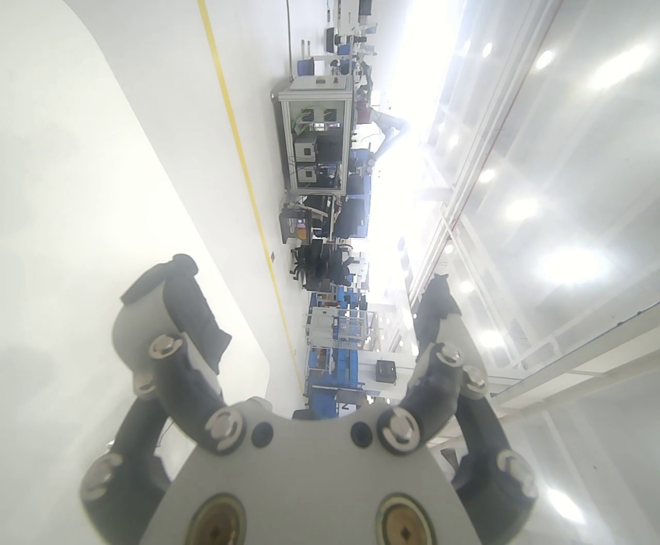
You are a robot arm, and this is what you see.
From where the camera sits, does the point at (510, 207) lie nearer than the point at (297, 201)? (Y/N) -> N
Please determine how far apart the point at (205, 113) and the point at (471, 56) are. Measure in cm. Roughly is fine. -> 679 cm
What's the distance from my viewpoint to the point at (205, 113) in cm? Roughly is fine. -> 143 cm
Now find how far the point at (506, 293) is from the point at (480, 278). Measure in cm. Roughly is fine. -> 64 cm
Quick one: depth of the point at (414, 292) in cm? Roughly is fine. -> 656 cm
